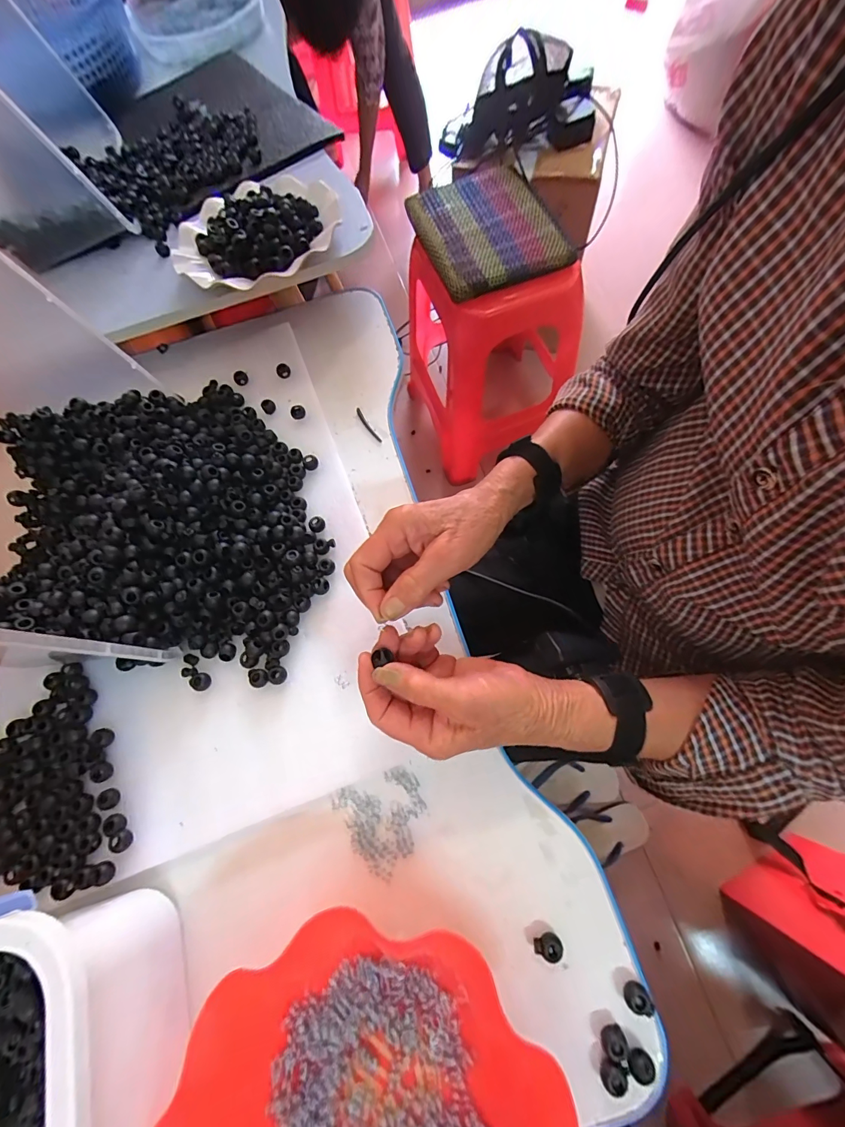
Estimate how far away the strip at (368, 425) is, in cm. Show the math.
Endpoints: (356, 409), (381, 444)
Physical span ≈ 4.8 cm
Apparent span = √((381 - 356)² + (444 - 409)²) = 43 px
Focal length ≈ 410 px
Depth = focal length · physical span / apparent span = 410 · 4.8 / 43 = 45.8 cm
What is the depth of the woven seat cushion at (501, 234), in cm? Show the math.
Endpoints: (426, 254), (547, 207)
Physical span ≈ 24.5 cm
Apparent span = √((547 - 426)² + (254 - 207)²) = 130 px
Depth = focal length · physical span / apparent span = 410 · 24.5 / 130 = 77.3 cm
